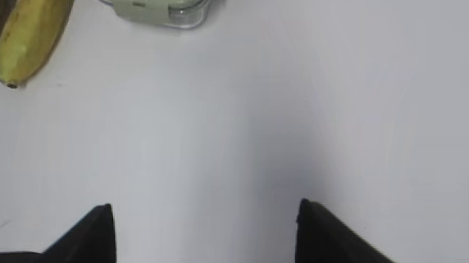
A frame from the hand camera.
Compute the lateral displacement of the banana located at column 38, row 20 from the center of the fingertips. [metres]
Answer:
0.133 m left
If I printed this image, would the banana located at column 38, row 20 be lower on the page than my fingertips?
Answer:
no
